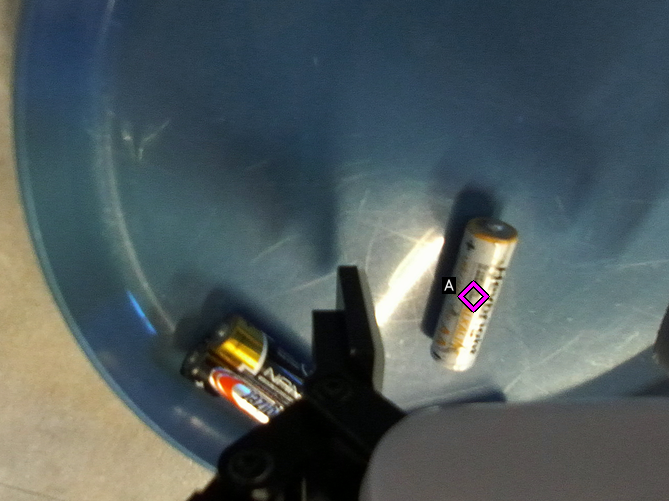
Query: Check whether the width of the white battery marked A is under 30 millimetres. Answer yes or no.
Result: Yes.
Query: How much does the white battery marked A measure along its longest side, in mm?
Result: 50 millimetres.
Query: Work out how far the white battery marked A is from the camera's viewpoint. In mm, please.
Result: 161 millimetres.
